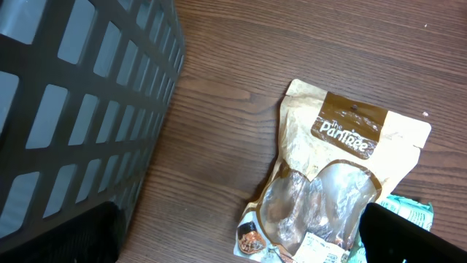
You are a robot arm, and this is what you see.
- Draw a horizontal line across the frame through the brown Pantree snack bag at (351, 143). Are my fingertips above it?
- no
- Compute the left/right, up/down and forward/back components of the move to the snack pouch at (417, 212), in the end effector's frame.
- right 20.6 cm, down 12.4 cm, forward 12.6 cm
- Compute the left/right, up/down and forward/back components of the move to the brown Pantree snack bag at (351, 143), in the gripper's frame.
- right 13.0 cm, down 5.4 cm, forward 15.9 cm
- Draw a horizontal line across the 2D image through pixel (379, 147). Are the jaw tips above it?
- no
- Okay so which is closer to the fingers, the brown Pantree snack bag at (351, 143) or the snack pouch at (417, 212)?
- the brown Pantree snack bag
